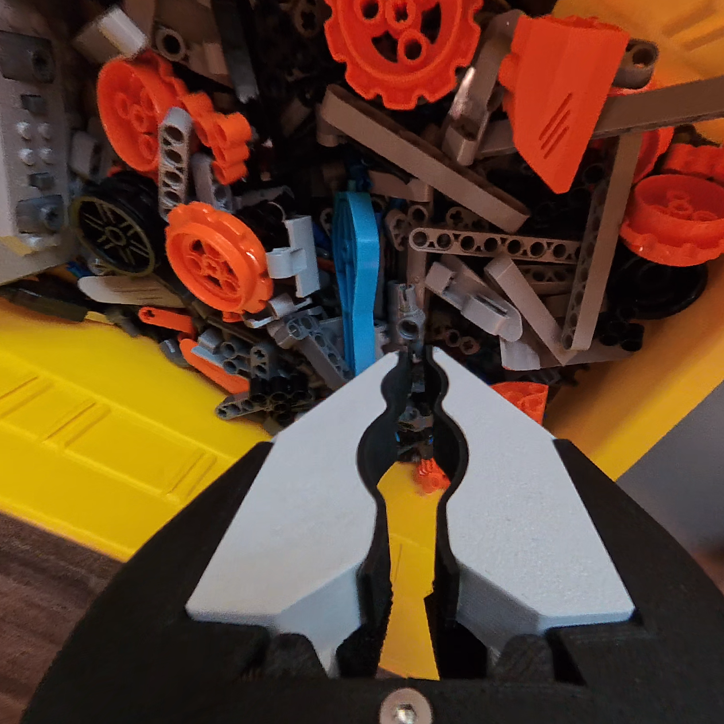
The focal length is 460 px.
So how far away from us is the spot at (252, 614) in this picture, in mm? It's roughly 65 mm from the lens.
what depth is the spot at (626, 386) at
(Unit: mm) Somewhere near 164 mm.
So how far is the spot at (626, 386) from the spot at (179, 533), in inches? It comes to 6.2 in.
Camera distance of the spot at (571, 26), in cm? I'd estimate 10.4 cm.
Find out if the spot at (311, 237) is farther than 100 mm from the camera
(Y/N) Y.
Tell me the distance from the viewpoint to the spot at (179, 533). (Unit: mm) The spot at (179, 533) sits about 79 mm away.
